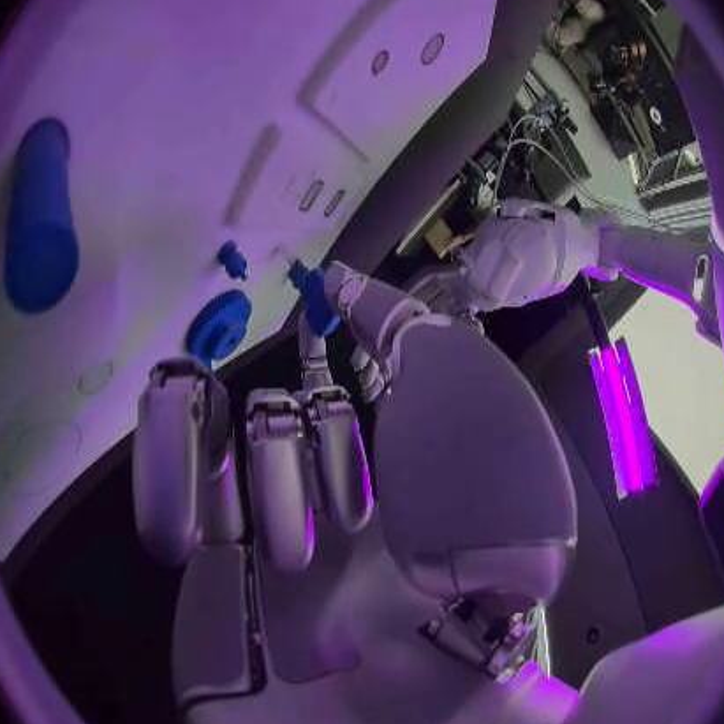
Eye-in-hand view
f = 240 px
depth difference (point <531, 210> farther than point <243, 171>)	118mm
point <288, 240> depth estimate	190mm
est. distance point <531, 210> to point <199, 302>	344mm
